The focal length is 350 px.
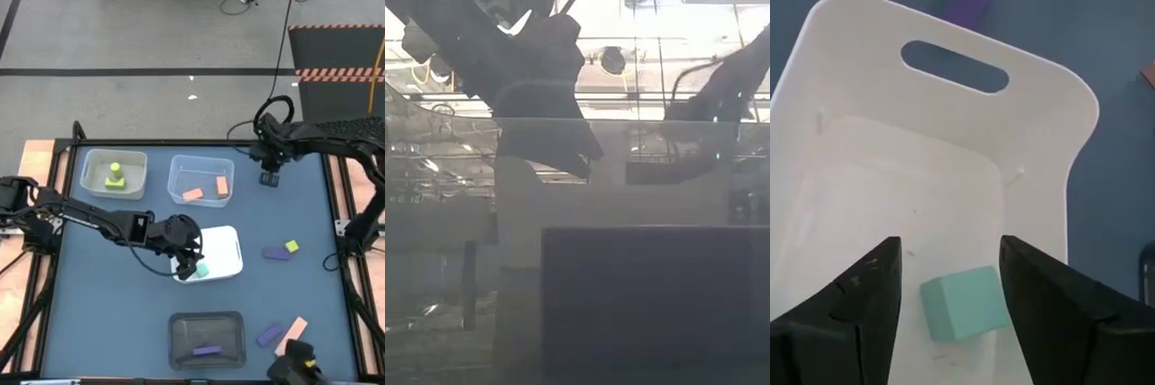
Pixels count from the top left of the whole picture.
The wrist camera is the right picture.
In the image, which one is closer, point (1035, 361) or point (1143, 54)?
point (1035, 361)

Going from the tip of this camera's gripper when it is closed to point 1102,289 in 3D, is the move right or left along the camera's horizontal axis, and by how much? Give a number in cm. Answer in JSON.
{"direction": "right", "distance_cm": 3.3}

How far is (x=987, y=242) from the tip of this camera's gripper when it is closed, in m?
0.107

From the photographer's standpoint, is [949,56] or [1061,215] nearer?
[1061,215]

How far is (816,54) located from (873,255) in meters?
0.106

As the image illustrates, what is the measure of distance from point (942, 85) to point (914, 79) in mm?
15

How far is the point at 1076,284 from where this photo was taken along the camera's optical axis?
7.6 centimetres

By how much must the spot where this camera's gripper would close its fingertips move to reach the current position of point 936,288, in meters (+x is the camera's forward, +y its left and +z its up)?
(0.056, 0.008, -0.026)

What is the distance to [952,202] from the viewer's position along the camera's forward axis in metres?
0.214

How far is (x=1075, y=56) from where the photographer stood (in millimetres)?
319

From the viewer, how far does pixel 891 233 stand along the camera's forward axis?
0.630 ft

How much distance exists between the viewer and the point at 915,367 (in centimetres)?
17.1

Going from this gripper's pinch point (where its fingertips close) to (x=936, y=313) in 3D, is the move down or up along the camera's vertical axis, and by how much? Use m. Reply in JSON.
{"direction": "down", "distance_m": 0.039}

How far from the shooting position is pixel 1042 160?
0.202 metres

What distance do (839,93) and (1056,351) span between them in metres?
0.169

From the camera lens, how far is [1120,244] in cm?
25.7

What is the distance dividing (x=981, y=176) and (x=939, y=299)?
92 millimetres

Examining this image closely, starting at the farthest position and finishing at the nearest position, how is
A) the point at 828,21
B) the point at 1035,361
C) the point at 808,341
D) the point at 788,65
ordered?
the point at 828,21
the point at 788,65
the point at 1035,361
the point at 808,341

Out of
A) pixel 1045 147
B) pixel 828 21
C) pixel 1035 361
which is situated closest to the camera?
pixel 1035 361

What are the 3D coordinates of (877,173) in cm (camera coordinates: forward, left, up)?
(20.2, 5.1, 1.1)

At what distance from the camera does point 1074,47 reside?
0.323 meters

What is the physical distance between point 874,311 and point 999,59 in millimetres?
141

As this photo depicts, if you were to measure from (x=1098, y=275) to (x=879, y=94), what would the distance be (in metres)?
0.181

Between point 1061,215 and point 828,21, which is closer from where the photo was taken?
point 828,21

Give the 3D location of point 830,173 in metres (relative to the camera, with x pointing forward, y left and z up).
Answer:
(0.190, 0.076, 0.011)

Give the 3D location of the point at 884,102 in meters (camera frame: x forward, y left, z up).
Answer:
(0.199, 0.046, 0.053)

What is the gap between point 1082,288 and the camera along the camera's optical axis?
7.4cm
